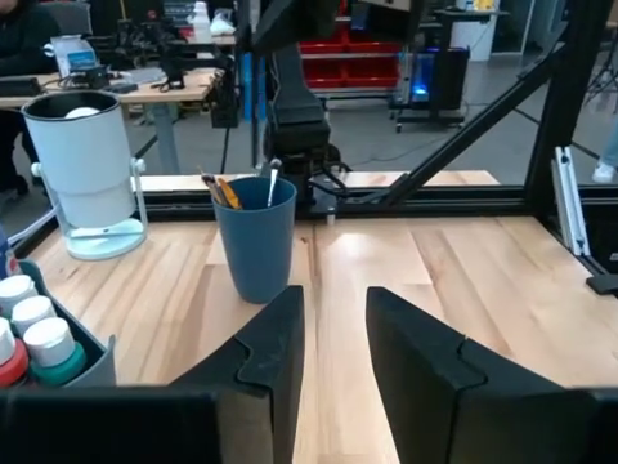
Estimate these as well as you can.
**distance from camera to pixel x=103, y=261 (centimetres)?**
Roughly 54.3 cm from the viewpoint.

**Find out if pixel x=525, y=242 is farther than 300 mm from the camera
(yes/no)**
Yes.

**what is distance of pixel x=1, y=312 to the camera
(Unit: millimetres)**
The camera is 324 mm from pixel x=1, y=312.

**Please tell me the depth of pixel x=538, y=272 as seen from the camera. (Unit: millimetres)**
Pixel x=538, y=272 sits about 510 mm away.

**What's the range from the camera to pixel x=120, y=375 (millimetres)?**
Maybe 374 mm.

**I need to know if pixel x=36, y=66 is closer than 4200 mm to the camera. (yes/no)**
Yes.

